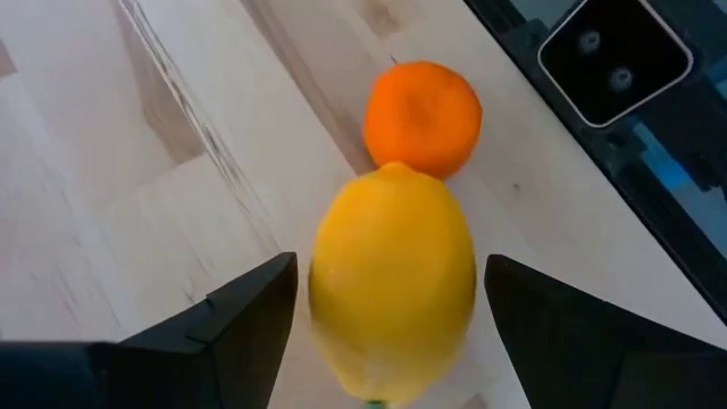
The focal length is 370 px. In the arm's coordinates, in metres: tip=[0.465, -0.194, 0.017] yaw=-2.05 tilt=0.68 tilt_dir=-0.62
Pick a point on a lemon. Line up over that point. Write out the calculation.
Lemon: at (391, 278)
Spot straight below the gripper: (400, 271)
Gap right in the picture ≈ -0.006 m
Gap up in the picture ≈ -0.004 m
Picture right, in the arm's axes = (cos(yaw), sin(yaw)) = (cos(-2.05), sin(-2.05)) = (-0.461, -0.887)
Picture up, in the arm's axes = (-sin(yaw), cos(yaw)) = (0.887, -0.461)
Move = gap right · picture right + gap up · picture up = -0.006 · (-0.461, -0.887) + (-0.004) · (0.887, -0.461) = (-0.001, 0.007) m
Target = tip + move = (0.465, -0.194) + (-0.001, 0.007) = (0.464, -0.187) m
Length of the move = √((-0.001)² + 0.007²) = 0.007 m
Lined up already (within 0.02 m)? 0.007 < 0.02, so yes
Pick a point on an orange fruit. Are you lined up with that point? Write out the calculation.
Orange fruit: at (423, 117)
Spot straight below the gripper: (400, 271)
Gap right in the picture ≈ 0.008 m
Gap up in the picture ≈ 0.049 m
Picture right, in the arm's axes = (cos(yaw), sin(yaw)) = (cos(-2.05), sin(-2.05)) = (-0.461, -0.887)
Picture up, in the arm's axes = (-sin(yaw), cos(yaw)) = (0.887, -0.461)
Move = gap right · picture right + gap up · picture up = 0.008 · (-0.461, -0.887) + 0.049 · (0.887, -0.461) = (0.040, -0.030) m
Target = tip + move = (0.465, -0.194) + (0.040, -0.030) = (0.505, -0.224) m
Length of the move = √(0.040² + (-0.030)²) = 0.050 m
Lined up (within 0.02 m)? 0.050 ≥ 0.02, so no
